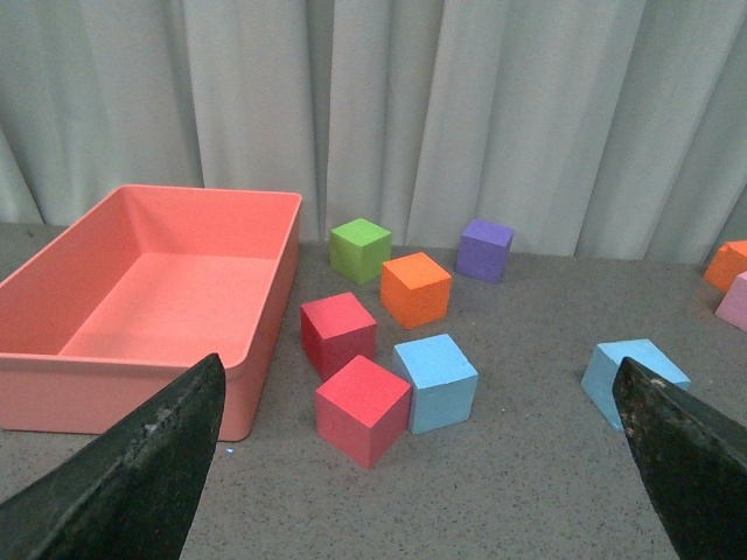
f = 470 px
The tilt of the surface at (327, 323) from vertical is 89 deg.
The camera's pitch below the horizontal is 33 deg.
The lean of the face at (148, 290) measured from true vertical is 89 deg.
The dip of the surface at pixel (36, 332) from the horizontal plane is 87 deg.
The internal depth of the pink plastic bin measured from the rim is 4 inches.
